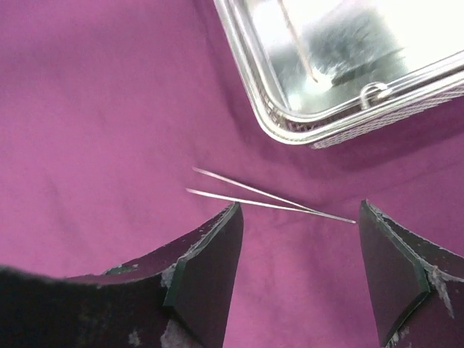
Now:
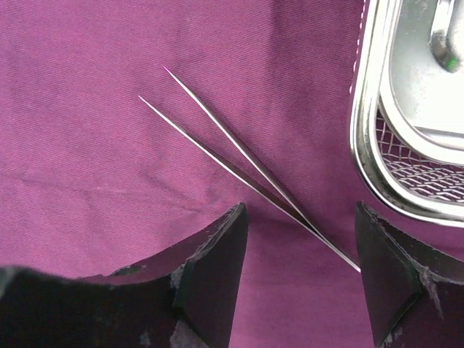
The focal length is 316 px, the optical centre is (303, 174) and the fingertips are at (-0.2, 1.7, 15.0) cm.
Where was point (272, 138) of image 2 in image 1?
[262, 173]
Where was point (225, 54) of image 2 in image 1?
[218, 146]
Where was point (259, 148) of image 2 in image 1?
[259, 183]
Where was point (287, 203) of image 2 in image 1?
[290, 205]
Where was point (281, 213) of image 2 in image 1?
[290, 212]
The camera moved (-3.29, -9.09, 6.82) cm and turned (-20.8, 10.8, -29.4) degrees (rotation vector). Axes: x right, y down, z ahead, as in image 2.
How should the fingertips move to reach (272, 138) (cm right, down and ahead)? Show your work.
Match in image 1: (262, 173)
Lens distortion: small
Corrected for the turn = (262, 173) rotated by (20.8, -10.8, 29.4) degrees = (233, 15)
Parallax in y = 15 - 138 = -123 px
Pixels from centre = 15 - 174 = -159 px
Depth = (focal length * move down - pixels from centre * move ahead) / parallax = (316 * (-9.09) - (-159) * 6.82) / (-123) = (-2872.44 - (-1084.38)) / (-123) = -1788.06 / (-123) = 14.5 cm
Right of the camera = (x - centre x) * depth / focal length = (272 - 303) * 14.5 / 316 = -1.4 cm
Down from the camera = (y - centre y) * depth / focal length = (138 - 174) * 14.5 / 316 = -1.7 cm
From the fingertips = (right, down, depth) - fingertips = (-1.4, -1.7, 14.5) - (-0.2, 1.7, 15.0) = (-1.2, -3.4, -0.5) cm
If I closed now, would that point be between the fingertips? no
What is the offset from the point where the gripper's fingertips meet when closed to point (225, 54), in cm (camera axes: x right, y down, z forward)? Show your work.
Match in image 1: (218, 146)
Lens distortion: small
Corrected for the turn = (218, 146) rotated by (20.8, -10.8, 29.4) degrees = (199, -47)
Parallax in y = -47 - 54 = -101 px
Pixels from centre = -47 - 174 = -221 px
Depth = (focal length * move down - pixels from centre * move ahead) / parallax = (316 * (-9.09) - (-221) * 6.82) / (-101) = (-2872.44 - (-1507.22)) / (-101) = -1365.22 / (-101) = 13.5 cm
Right of the camera = (x - centre x) * depth / focal length = (225 - 303) * 13.5 / 316 = -3.3 cm
Down from the camera = (y - centre y) * depth / focal length = (54 - 174) * 13.5 / 316 = -5.1 cm
From the fingertips = (right, down, depth) - fingertips = (-3.3, -5.1, 13.5) - (-0.2, 1.7, 15.0) = (-3.1, -6.8, -1.5) cm
If I closed now, would that point be between the fingertips? no
